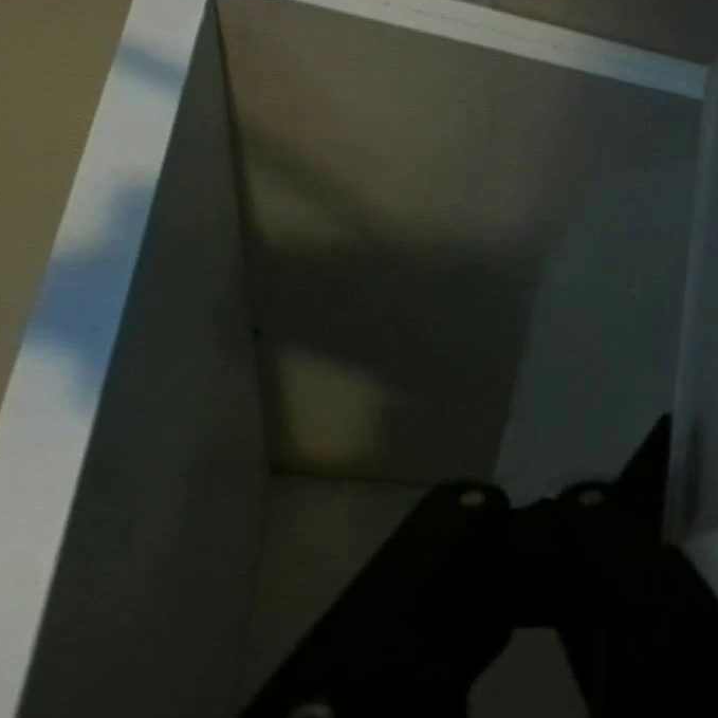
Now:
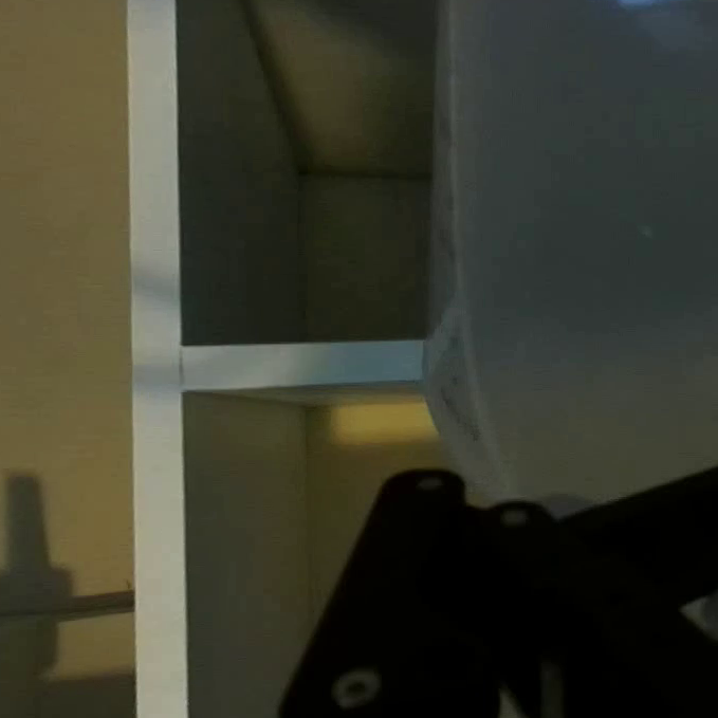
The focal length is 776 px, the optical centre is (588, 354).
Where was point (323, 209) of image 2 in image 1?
[294, 521]
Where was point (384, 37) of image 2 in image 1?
[422, 322]
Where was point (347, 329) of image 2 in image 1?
hidden
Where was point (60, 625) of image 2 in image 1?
out of view
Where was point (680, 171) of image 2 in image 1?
out of view
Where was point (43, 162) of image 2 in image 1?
out of view
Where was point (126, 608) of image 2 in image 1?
out of view
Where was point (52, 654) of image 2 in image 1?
out of view
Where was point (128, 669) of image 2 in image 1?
out of view
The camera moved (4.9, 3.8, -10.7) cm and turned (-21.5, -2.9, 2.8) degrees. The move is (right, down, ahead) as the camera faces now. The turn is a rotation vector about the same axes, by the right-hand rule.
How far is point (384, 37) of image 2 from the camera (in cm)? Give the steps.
In image 1: (422, 322)
Lens distortion: small
Without the rotation = (422, 322) rotated by (21.5, 2.9, -2.8) degrees = (441, 21)
Disparity in x = 441 - 384 = 57 px
Pixels from centre = 441 - 588 = -147 px
Depth = (focal length * move right - pixels from centre * move ahead) / disparity = (776 * 4.9 - (-147) * (-10.7)) / 57 = (3802.4 - 1572.9) / 57 = 2229.5 / 57 = 39.1 cm
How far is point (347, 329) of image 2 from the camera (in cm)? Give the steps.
In image 1: hidden, so can't triangulate
Depth by eye ≈ 59.3 cm
